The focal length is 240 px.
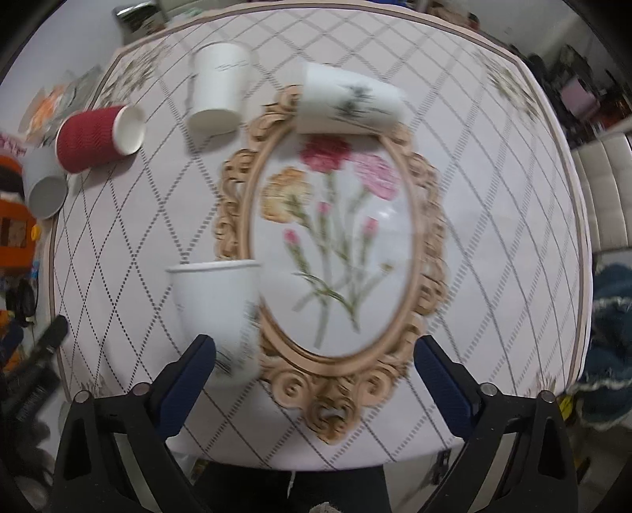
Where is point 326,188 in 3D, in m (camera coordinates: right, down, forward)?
(0.011, -0.071, 0.210)

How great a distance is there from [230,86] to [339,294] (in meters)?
0.214

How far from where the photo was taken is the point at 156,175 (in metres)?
0.211

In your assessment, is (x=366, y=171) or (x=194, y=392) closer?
(x=194, y=392)

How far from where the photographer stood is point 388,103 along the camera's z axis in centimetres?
16.3

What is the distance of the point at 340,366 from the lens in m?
0.202

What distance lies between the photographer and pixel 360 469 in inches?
7.71

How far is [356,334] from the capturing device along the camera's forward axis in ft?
0.667

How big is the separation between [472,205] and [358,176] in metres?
0.128

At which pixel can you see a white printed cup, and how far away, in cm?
(219, 93), 16.2 cm

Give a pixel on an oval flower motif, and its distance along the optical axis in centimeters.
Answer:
(336,245), 20.7 centimeters

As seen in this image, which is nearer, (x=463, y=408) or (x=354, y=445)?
(x=463, y=408)

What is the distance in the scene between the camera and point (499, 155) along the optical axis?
215 millimetres

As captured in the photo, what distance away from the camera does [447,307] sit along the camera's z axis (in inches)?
8.07

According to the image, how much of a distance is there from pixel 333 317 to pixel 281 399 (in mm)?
92

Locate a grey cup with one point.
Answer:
(44, 186)

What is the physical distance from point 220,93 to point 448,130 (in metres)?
0.243

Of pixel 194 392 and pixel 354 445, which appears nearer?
pixel 194 392

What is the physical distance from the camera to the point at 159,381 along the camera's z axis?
0.068 m

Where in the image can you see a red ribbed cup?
(95, 136)

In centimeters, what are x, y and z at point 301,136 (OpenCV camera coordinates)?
(-1.2, -12.8, 21.3)
